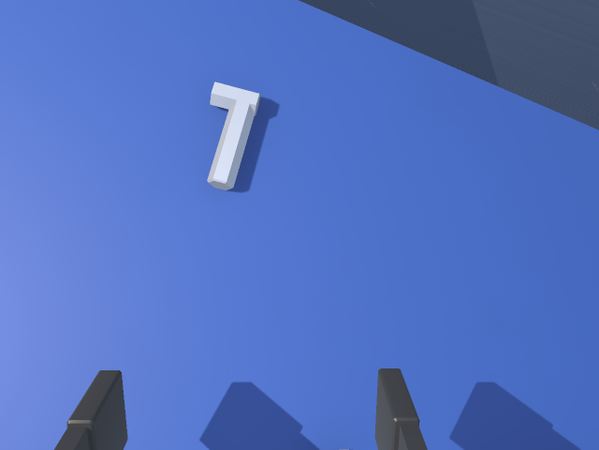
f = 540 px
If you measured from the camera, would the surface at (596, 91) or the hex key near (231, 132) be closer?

hex key near (231, 132)

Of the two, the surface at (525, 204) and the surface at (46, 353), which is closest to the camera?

surface at (46, 353)

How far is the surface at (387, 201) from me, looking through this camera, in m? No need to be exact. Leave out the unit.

0.20

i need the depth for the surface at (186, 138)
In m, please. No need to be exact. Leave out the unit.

0.20

